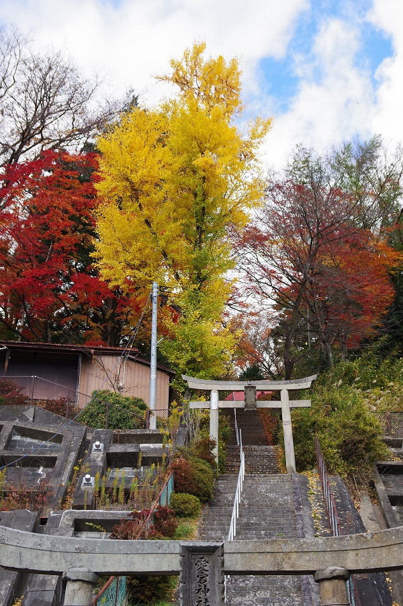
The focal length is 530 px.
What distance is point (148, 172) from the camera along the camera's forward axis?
2039 centimetres

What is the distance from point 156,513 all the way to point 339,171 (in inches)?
968

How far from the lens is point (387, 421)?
1955 centimetres

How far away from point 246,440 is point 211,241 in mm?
8681

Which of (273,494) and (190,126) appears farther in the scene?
(190,126)

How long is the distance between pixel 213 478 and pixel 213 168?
1149 cm

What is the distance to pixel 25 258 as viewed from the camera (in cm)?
2609

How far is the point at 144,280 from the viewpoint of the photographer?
21188 mm

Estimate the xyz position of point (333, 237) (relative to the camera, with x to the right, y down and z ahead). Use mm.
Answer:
(5760, -2843, 23047)

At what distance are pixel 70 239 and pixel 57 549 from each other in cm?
2122

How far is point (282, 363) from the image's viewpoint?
33719 mm

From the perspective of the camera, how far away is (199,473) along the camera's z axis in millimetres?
13898

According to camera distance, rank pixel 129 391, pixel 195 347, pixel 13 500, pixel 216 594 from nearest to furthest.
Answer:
pixel 216 594
pixel 13 500
pixel 195 347
pixel 129 391

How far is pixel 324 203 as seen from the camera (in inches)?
869

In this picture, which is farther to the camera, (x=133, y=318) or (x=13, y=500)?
(x=133, y=318)

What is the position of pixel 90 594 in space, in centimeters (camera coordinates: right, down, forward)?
(-142, 373, 674)

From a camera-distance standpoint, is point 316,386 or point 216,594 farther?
point 316,386

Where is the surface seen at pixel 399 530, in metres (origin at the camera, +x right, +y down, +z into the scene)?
(2.53, 2.90, 6.72)

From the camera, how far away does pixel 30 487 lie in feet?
43.1

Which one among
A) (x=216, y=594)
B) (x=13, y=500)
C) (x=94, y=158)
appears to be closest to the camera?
(x=216, y=594)

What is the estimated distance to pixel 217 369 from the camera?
783 inches

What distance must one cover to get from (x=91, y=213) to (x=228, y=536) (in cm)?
1952

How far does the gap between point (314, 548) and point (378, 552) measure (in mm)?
804
